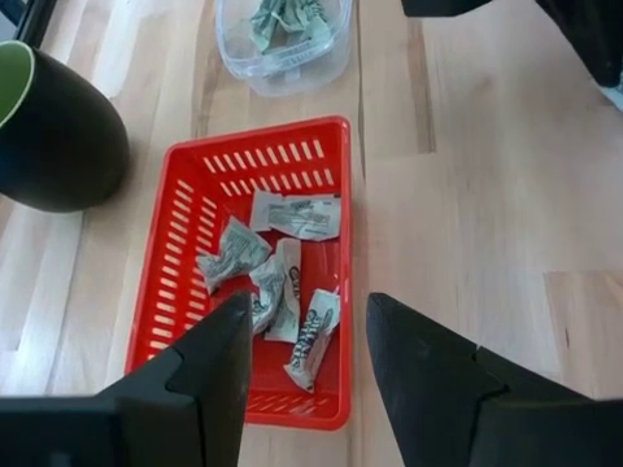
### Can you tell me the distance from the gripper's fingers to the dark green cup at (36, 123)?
Approximately 232 millimeters.

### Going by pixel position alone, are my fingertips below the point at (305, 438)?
No.

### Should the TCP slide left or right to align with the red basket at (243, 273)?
I'd say left.

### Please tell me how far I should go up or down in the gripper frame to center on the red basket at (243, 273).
Go 54 millimeters down.

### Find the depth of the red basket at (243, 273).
Close to 261 millimeters.

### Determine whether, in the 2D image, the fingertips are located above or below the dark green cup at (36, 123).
The fingertips appear below the dark green cup at (36, 123) in the 2D image.

